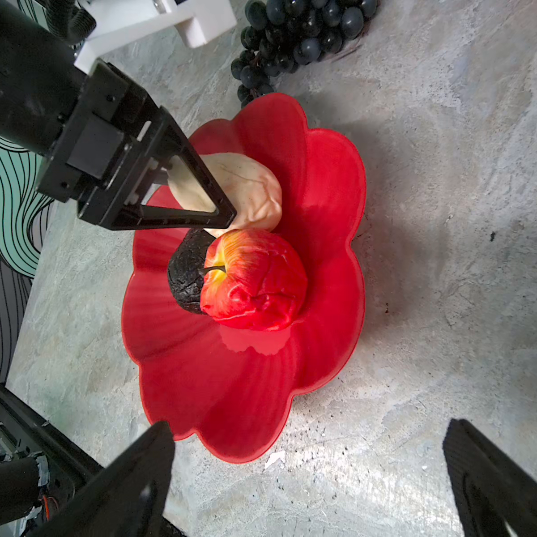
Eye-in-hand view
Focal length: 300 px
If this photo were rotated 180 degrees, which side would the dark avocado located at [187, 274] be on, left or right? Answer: Right.
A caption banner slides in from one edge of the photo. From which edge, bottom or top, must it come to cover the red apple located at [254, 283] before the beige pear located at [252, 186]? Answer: Bottom.
